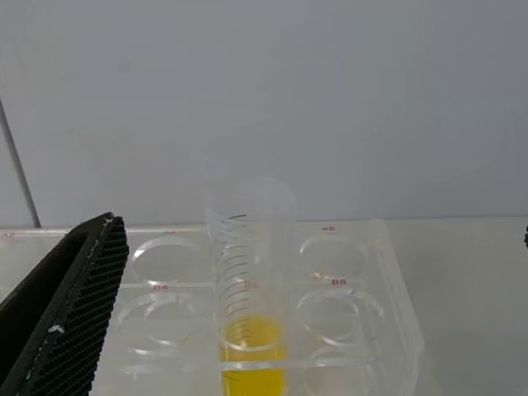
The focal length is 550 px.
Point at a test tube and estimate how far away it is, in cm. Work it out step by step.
Position in the image: (244, 263)
Edge pixels: (217, 295), (288, 295)
Size in the image = 288 - 217 = 71 px
True size ≈ 3.0 cm
Depth = focal length · true size / size in the image = 550 · 3.0 / 71 = 23.2 cm
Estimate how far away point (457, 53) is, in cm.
31.3
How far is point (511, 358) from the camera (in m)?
0.291
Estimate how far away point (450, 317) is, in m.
0.314
